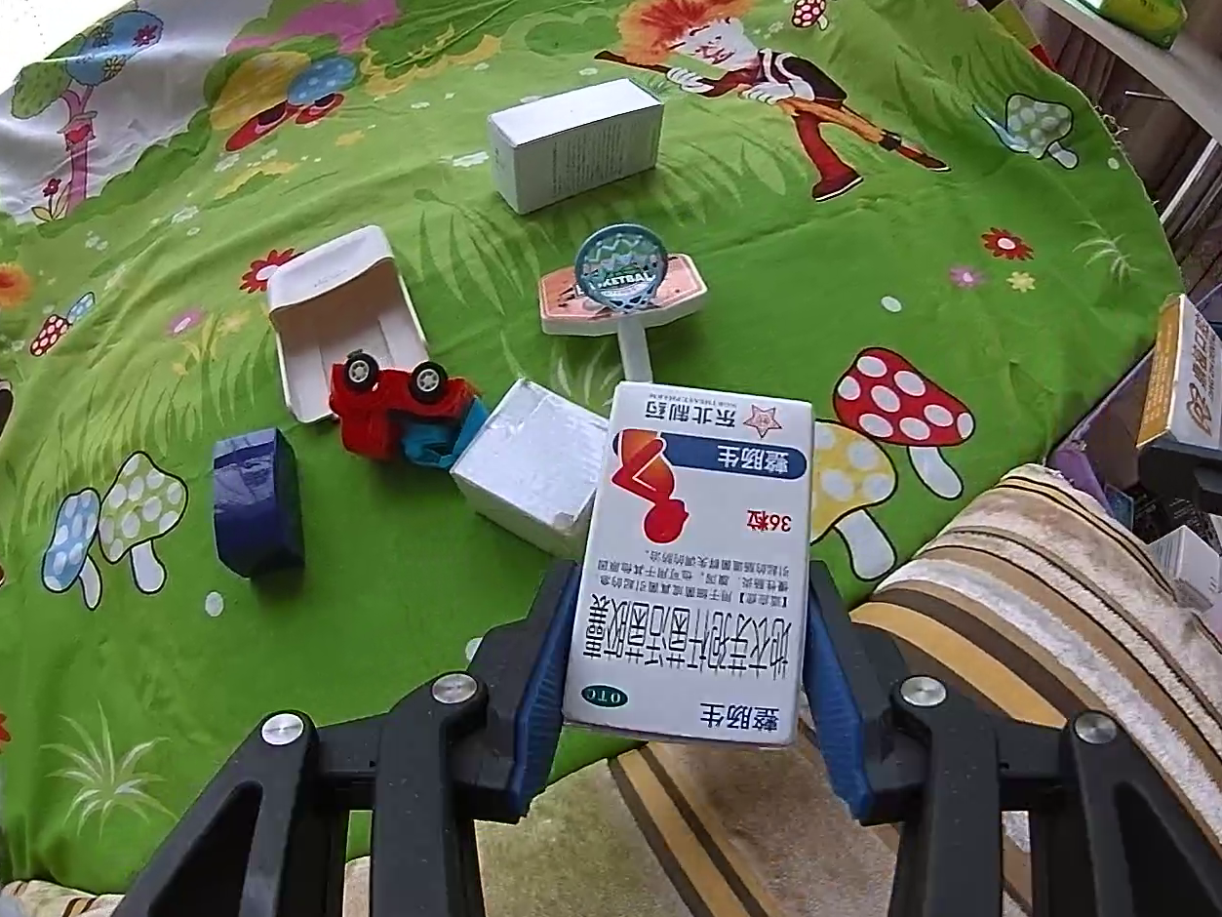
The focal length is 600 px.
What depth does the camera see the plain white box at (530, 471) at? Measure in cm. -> Its depth is about 17.5 cm.
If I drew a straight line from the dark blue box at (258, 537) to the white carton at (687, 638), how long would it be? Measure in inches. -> approx 6.3 in
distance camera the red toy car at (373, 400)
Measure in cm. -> The depth is 18.5 cm.
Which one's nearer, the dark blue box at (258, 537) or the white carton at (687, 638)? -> That would be the white carton.
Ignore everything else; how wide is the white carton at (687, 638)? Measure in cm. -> Looks like 4.0 cm.
